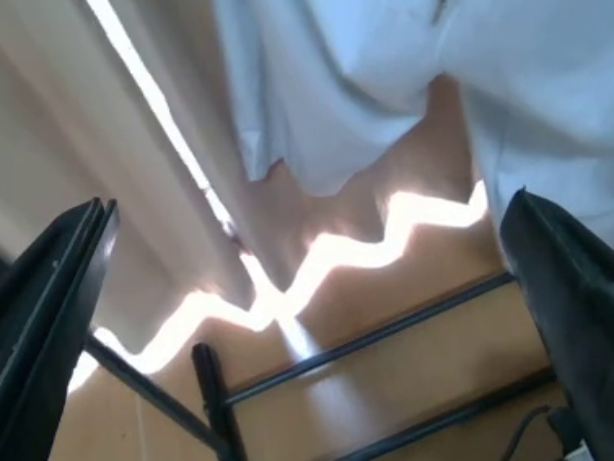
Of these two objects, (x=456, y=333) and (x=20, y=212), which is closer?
(x=20, y=212)

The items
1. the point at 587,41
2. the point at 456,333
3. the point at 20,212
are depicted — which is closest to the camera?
the point at 587,41

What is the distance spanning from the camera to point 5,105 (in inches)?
22.45

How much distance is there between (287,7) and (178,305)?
0.639 meters

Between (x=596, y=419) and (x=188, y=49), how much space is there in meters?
0.546

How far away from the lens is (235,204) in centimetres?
75.1

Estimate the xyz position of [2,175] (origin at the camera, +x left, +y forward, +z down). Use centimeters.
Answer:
(36.2, 60.1, -6.6)

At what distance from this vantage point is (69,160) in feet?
2.155

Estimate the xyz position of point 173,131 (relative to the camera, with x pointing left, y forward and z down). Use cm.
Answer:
(16.5, 63.8, -12.1)

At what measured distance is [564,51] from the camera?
29.4 cm

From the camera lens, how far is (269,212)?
2.629 ft

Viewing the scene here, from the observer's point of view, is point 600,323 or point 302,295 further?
point 302,295

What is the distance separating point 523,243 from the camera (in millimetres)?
155

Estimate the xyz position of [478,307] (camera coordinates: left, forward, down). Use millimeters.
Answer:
(-270, 873, 123)

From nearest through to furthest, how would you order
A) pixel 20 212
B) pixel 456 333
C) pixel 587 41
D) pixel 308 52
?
pixel 587 41 < pixel 308 52 < pixel 20 212 < pixel 456 333

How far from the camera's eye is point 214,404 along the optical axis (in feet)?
2.828

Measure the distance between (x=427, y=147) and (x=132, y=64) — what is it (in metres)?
0.443

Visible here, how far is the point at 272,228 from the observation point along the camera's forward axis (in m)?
0.828

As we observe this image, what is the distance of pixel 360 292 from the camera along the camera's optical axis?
934 mm

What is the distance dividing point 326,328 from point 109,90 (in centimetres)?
53.3

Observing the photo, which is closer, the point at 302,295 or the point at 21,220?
the point at 21,220

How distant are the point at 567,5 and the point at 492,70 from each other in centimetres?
5.8

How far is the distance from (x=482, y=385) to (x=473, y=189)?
318 mm
